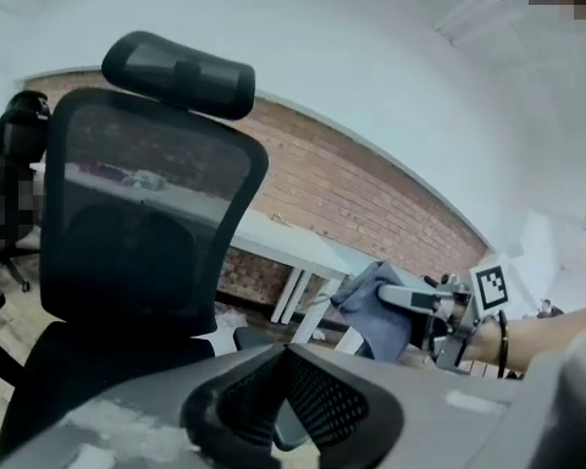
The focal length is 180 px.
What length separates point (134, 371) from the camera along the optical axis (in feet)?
0.842

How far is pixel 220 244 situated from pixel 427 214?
1.574 metres

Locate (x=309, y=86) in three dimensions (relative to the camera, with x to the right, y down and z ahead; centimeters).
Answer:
(10.4, -83.5, 90.3)

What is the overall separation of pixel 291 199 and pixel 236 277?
66.1 cm

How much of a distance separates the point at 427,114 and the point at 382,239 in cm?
95.4

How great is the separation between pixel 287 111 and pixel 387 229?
41.24 inches

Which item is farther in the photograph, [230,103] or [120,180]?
[230,103]

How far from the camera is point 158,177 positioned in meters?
0.317

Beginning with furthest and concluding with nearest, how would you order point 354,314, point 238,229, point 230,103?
point 238,229, point 230,103, point 354,314

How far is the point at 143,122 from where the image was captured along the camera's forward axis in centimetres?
28.6

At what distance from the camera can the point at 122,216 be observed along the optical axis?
0.942 ft

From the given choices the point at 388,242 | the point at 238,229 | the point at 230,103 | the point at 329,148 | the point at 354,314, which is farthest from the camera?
the point at 388,242

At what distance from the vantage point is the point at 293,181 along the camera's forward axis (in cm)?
113.8

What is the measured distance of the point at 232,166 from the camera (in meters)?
0.390

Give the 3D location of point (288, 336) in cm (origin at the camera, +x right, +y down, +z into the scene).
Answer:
(-2.3, 74.4, 122.5)

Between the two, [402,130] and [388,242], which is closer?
[402,130]

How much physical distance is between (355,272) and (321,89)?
0.997 m

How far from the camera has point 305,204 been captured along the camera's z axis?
1.184 m

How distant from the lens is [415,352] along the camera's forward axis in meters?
1.550

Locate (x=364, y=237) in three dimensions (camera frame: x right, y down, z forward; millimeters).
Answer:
(515, 17, 1297)

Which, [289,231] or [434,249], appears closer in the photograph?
[289,231]

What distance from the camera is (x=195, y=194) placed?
0.360 m

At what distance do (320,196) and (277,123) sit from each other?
51.7 cm
